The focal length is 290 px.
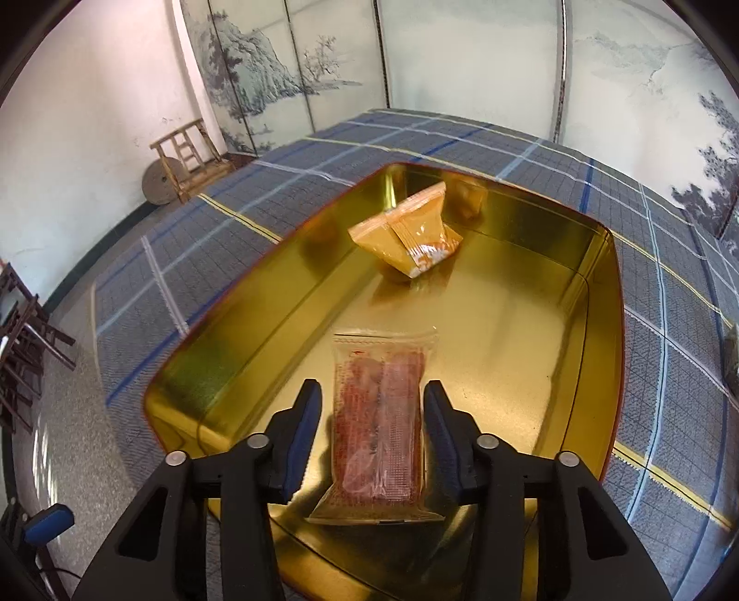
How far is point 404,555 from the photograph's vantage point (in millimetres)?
92

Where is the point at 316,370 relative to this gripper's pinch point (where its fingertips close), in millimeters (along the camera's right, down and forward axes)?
(-32, -4, 29)

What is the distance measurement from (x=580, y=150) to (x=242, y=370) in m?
0.763

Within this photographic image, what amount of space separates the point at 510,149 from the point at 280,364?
43.1cm

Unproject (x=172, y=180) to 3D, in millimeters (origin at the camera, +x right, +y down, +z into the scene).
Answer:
(-1300, -870, 1377)

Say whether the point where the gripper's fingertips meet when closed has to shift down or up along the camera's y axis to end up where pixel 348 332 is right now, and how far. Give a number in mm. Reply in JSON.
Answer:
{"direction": "up", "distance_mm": 25}

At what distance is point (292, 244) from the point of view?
0.159m

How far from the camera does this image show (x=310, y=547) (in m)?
0.097

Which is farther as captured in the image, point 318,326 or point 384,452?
point 318,326

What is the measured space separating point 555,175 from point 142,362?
0.500 metres

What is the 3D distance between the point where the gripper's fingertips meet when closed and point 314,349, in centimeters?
5.3

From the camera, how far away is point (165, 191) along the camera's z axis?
6.447ft

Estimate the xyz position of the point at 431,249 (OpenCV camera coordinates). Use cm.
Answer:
(3.9, -4.0, 17.6)

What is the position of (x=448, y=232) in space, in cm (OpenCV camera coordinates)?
(5.5, -5.7, 19.1)

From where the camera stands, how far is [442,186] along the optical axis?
0.170 m

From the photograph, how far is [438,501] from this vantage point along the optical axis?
0.336 feet

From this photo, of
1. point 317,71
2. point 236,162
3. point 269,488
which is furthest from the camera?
point 236,162

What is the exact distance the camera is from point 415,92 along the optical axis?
622 millimetres

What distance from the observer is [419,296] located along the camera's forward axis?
0.599 ft

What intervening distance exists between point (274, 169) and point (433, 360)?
1.193ft

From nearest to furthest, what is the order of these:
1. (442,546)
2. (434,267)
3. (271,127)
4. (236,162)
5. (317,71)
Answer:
(442,546) → (434,267) → (317,71) → (271,127) → (236,162)

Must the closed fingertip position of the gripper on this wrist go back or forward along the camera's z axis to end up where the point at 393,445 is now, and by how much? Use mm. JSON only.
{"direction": "back", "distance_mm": 28}

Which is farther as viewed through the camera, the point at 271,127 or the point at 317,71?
the point at 271,127

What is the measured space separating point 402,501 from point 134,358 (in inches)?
9.03

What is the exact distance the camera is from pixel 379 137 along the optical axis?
40.0 centimetres

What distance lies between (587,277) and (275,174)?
15.21 inches
